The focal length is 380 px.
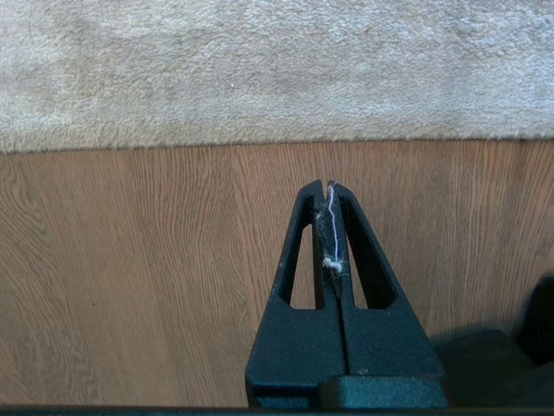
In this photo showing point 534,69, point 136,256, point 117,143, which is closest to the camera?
point 534,69

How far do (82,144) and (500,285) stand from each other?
1.836 ft

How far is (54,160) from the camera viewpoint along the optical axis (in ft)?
1.546

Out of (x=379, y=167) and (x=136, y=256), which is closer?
(x=379, y=167)

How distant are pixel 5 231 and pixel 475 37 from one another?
622 millimetres

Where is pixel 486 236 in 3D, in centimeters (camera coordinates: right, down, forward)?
(26.7, 3.6, 46.6)

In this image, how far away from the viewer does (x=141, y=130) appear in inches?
17.13

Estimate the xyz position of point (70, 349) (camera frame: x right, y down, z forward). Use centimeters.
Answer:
(-32.4, 22.2, 60.1)

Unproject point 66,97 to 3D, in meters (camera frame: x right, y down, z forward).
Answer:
(-0.233, -0.122, 0.428)

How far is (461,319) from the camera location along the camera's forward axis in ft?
1.708

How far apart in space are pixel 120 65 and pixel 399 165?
1.069ft

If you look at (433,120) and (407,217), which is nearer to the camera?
(433,120)

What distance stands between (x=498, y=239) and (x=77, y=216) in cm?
54.6

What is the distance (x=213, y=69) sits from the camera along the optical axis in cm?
40.1

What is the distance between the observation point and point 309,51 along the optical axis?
38.6 cm

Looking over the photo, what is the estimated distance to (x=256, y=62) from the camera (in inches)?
15.53

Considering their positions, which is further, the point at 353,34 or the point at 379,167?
the point at 379,167

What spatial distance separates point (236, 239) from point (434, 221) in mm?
252

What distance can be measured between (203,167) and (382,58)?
23.4 cm

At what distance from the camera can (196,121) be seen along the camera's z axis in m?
0.422

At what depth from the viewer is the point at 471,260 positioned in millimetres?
482

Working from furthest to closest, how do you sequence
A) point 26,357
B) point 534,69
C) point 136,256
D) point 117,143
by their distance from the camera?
point 26,357 → point 136,256 → point 117,143 → point 534,69

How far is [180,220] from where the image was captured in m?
0.490
